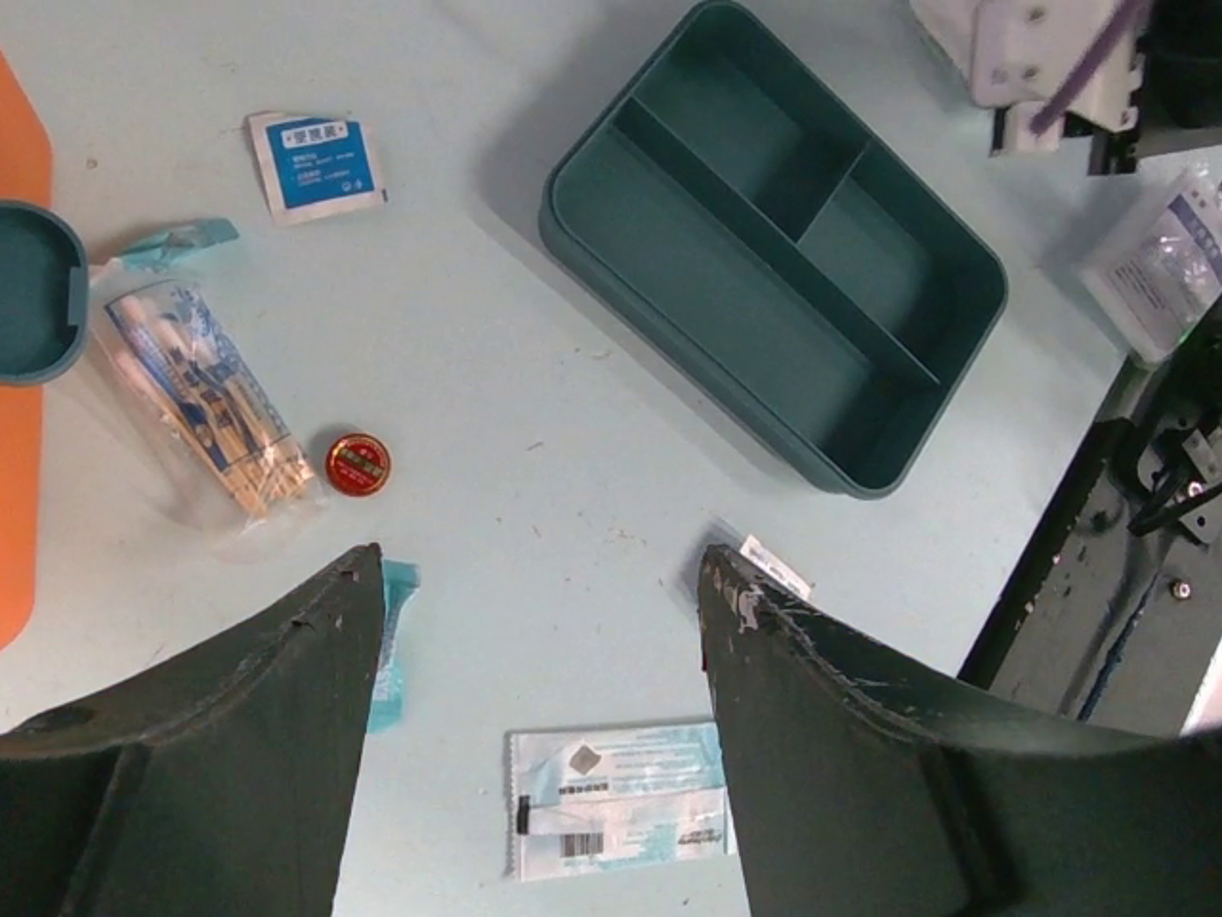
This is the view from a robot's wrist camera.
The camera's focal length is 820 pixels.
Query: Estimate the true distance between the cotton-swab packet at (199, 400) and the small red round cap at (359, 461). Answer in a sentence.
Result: As the crow flies, the cotton-swab packet at (199, 400) to the small red round cap is 6.5 centimeters.
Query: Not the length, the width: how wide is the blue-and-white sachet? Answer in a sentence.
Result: To fit around the blue-and-white sachet, the fingers should spread 4.8 centimeters.
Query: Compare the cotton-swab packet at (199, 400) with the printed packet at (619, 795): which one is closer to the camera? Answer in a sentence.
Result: Between the cotton-swab packet at (199, 400) and the printed packet at (619, 795), the lens is nearest to the cotton-swab packet.
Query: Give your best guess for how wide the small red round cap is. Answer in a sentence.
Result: Width-wise, the small red round cap comes in at 2.7 centimeters.
